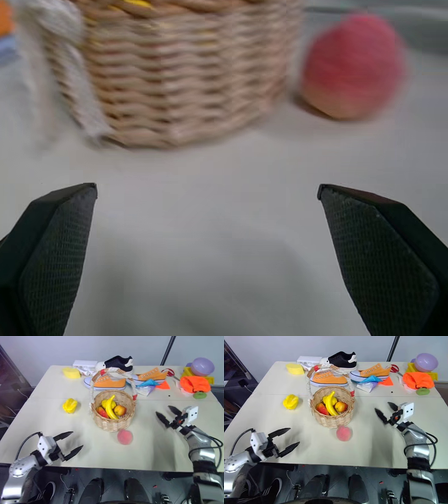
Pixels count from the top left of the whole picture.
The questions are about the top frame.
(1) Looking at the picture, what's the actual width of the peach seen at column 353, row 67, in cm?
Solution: 6.6cm.
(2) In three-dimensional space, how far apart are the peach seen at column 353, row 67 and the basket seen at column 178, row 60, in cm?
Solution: 11.6cm.
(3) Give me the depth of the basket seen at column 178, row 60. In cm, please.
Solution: 18.7cm.
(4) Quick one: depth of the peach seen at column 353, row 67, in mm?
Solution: 213mm.
